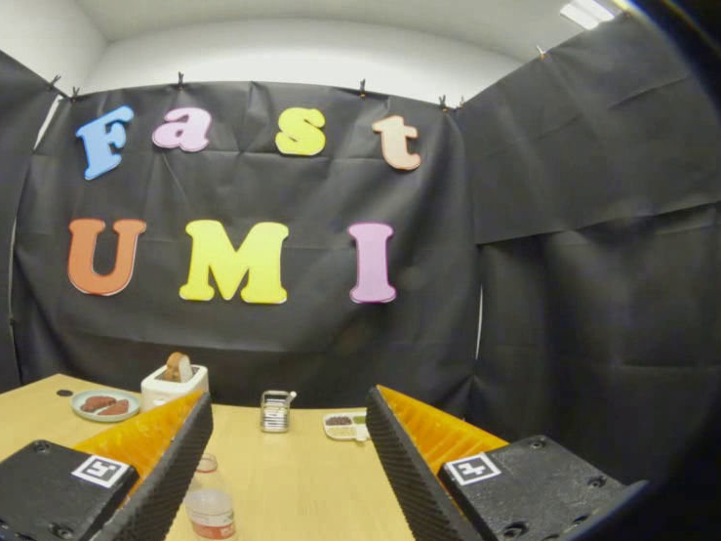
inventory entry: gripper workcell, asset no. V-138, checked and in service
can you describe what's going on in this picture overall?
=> two gripper fingers with orange and black parts reach in over a light wooden table holding a plate of food, a toaster with bread, a bottle, a small metal rack-like thing and a divided tray. behind it hang black curtains with big colorful letters spelling "fast umi".
Which has the larger distance to the camera, the light wooden desk at (308, 493) or the round pale grey-green plate at (105, 405)? Reply in plain English.
=> It's the round pale grey-green plate.
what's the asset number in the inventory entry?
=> it's V-138
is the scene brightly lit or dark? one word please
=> bright
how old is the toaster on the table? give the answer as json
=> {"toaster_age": null, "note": "can't tell from a photo"}
